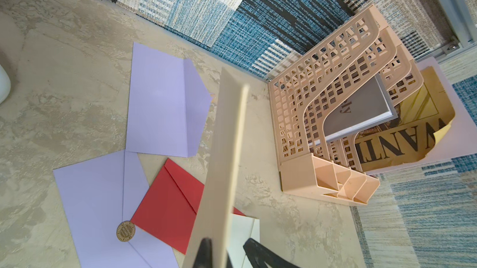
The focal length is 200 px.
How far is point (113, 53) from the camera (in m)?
0.364
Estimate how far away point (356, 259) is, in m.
0.545
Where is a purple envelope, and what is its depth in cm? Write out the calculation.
Pixel: (169, 96)
Opposite edges: (129, 97), (210, 104)
Apparent size = √((210 - 129)² + (104 - 97)²) = 81 px
Actual size ≈ 15.0 cm
Depth = focal length × actual size / apparent size = 200 × 15.0 / 81 = 37.0 cm
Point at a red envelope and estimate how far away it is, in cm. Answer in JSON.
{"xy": [166, 212], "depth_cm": 31.3}
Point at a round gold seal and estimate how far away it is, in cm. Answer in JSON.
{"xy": [127, 228], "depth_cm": 27.7}
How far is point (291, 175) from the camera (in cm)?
46.8
